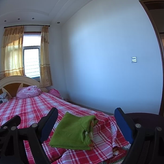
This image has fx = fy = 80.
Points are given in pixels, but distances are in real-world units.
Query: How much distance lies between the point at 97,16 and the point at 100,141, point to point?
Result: 2.001 m
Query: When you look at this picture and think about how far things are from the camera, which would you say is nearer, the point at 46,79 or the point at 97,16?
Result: The point at 97,16
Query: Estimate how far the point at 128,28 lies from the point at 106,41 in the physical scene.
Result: 0.488 m
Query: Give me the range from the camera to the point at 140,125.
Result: 0.063 m
